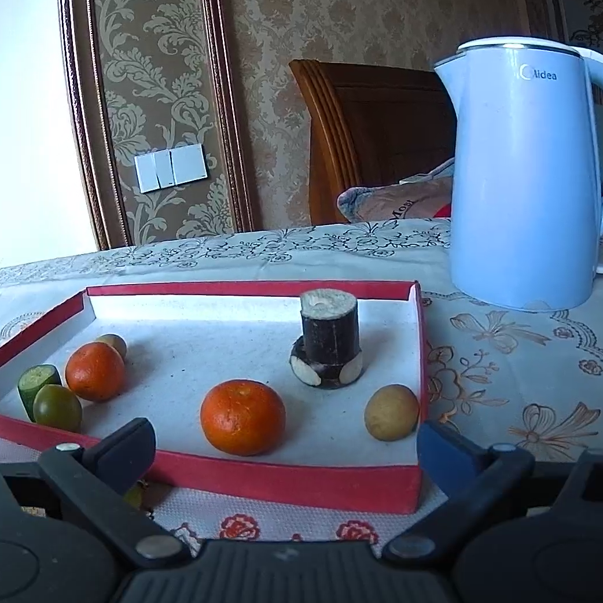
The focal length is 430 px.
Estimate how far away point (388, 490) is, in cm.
16.6
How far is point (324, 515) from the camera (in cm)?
18.2
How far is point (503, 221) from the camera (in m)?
0.320
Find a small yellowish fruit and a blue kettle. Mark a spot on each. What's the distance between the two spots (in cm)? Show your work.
Small yellowish fruit: pixel (392, 412), depth ≈ 20.9 cm
Blue kettle: pixel (530, 183), depth ≈ 29.6 cm
Offset across the image ≈ 21.3 cm
Depth offset = 29.6 − 20.9 = 8.7 cm
Straight-line distance = √(offset across the image² + depth offset²) = √(21.3² + 8.7²) = 23.0 cm
